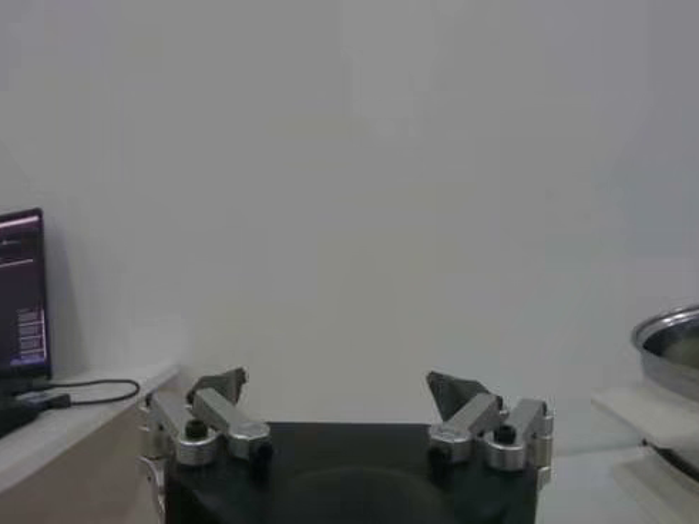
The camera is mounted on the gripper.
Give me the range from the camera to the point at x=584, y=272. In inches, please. Maybe 24.6 in.
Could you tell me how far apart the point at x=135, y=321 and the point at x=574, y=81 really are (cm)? Roughly 68.4 cm in a straight line.
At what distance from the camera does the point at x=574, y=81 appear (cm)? Depth: 61.5 cm.
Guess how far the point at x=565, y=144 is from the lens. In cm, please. Roughly 61.9 cm.
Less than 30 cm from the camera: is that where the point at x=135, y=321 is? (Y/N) N
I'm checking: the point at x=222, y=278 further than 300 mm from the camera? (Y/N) Y
